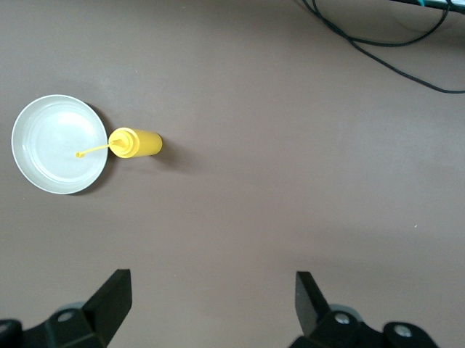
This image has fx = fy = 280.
The approach depth from the fingertips to the bottle is about 0.291 m.
Measured sideways from the fingers, the position of the bottle is 0.141 m left.
The gripper, to aim squarely at the bottle, must move in the image up.
